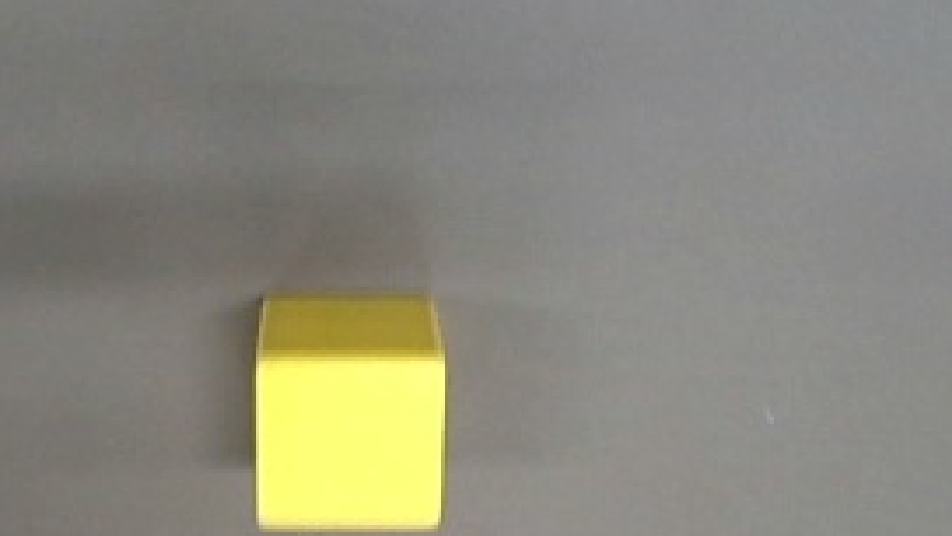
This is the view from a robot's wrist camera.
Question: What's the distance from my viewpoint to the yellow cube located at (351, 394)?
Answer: approx. 0.352 m

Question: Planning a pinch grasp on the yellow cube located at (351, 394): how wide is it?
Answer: approx. 0.049 m

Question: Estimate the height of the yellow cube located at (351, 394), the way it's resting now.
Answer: approx. 0.045 m

